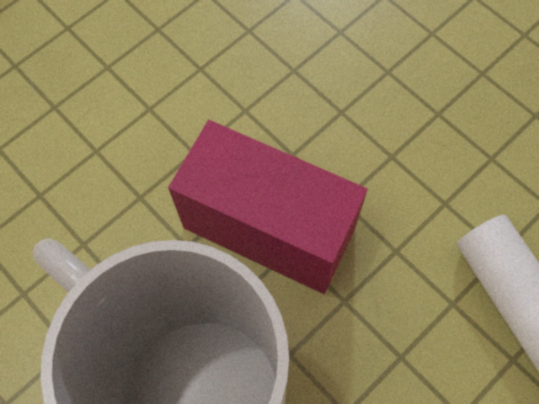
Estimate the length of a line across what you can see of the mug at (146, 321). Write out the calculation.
True span ~ 6.5 cm
Opposite edges: (52, 321), (282, 321)
Span in pixels = 282 - 52 = 230 px
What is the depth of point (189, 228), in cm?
31.2
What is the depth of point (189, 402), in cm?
28.4
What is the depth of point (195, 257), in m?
0.205
